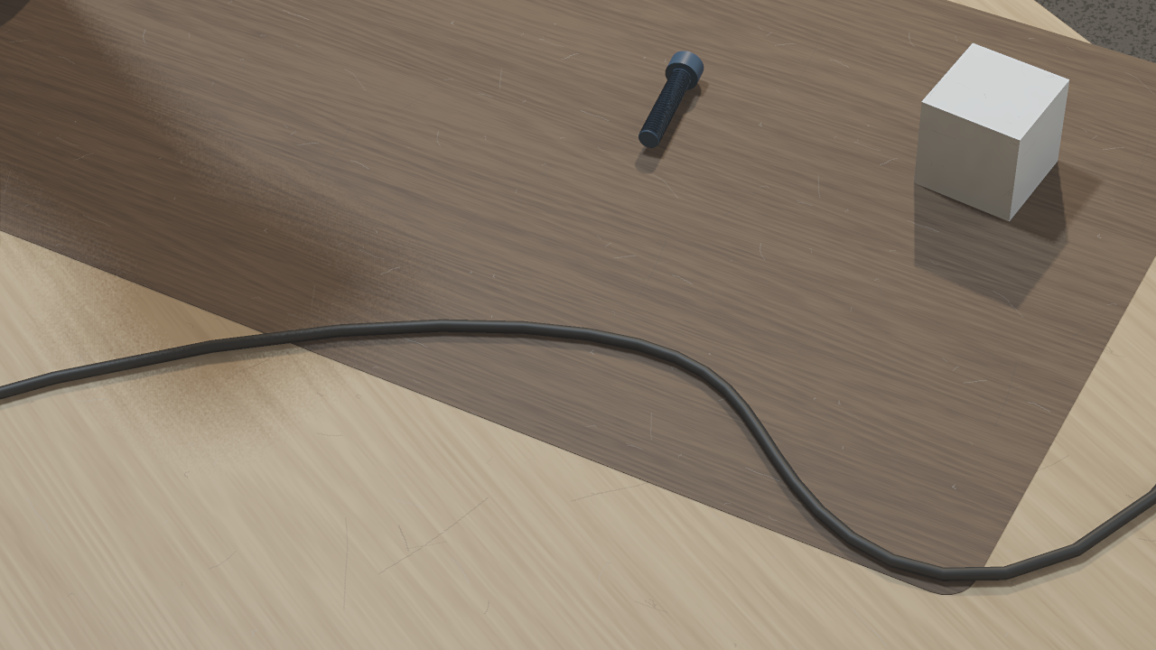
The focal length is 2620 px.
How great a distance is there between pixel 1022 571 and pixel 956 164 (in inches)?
8.25

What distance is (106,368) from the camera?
41.56 inches

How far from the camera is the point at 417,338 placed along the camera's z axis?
107.0 cm

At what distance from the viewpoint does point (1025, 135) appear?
108.3cm

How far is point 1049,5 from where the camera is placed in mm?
2453

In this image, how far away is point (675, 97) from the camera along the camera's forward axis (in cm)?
115.7

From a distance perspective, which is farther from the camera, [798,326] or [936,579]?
[798,326]

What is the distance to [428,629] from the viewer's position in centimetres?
96.4

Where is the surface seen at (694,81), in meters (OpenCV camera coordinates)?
(0.052, -0.109, 1.171)

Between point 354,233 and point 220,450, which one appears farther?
point 354,233

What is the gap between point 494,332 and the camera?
1.07m

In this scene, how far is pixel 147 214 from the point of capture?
112.6 cm

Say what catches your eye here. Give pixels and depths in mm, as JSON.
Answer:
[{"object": "bolt", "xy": [671, 96], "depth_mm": 1155}]

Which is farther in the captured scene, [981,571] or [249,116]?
[249,116]

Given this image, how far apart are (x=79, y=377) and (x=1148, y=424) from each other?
42.6 cm

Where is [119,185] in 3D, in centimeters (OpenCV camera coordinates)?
(-19.9, -6.1, 113.9)

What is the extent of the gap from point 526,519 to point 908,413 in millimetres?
159

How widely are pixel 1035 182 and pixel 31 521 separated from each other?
0.44 m
